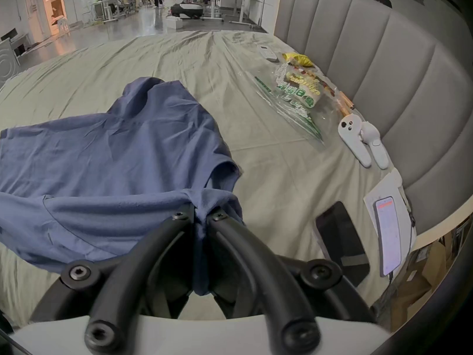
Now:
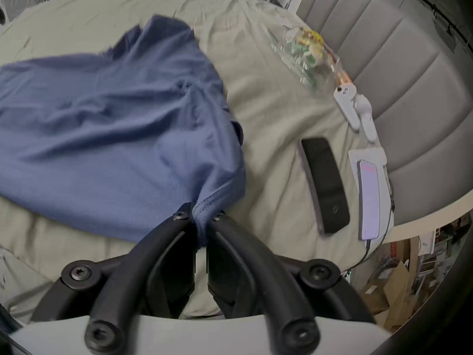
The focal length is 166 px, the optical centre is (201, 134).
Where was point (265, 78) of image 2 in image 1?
[267, 150]
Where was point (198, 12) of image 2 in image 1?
[176, 72]
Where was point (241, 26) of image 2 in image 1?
[225, 79]
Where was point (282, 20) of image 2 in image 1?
[264, 52]
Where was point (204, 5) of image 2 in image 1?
[180, 58]
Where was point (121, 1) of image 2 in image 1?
[94, 71]
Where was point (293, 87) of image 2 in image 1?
[298, 149]
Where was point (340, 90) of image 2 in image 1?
[345, 125]
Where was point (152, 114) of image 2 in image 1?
hidden
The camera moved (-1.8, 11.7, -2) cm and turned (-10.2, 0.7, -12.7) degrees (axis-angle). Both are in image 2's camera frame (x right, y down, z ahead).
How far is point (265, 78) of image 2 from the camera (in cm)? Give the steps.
Same point in image 1: (267, 150)
Lens distortion: too large to triangulate
Estimated depth ≈ 30.6 cm
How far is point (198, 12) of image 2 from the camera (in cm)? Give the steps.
Same point in image 1: (176, 72)
Lens distortion: too large to triangulate
Estimated depth ≈ 43.4 cm
